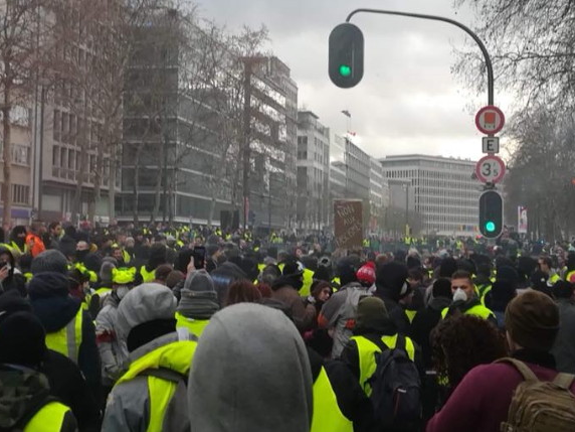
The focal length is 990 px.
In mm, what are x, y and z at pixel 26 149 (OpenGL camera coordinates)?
(-17868, 4549, -68679)

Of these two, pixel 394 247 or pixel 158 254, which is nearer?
pixel 158 254

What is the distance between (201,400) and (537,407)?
3.33ft

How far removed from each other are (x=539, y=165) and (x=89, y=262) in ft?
213

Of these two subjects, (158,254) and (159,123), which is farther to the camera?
(159,123)

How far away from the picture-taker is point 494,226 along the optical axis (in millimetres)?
14030

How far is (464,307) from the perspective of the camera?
761 centimetres

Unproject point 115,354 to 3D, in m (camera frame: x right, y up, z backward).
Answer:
(-1.14, -0.92, -6.62)

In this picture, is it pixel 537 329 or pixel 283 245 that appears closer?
pixel 537 329

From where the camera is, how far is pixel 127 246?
20.9m

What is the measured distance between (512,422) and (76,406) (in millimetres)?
2637

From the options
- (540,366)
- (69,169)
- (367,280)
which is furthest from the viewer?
(69,169)

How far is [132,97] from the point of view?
171 ft

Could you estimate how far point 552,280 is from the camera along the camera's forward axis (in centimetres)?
1438

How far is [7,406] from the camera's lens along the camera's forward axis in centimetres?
367

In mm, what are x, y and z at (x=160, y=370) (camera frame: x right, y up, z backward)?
(-487, -590, -3819)

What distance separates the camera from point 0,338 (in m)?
4.11

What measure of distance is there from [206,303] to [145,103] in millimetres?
51557

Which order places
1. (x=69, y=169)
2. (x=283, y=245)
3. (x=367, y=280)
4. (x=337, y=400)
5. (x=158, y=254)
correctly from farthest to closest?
(x=69, y=169) > (x=283, y=245) > (x=158, y=254) > (x=367, y=280) > (x=337, y=400)

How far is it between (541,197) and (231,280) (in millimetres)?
70285

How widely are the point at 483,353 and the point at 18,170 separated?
66653 millimetres

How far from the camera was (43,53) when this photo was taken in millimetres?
34821

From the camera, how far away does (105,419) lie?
149 inches
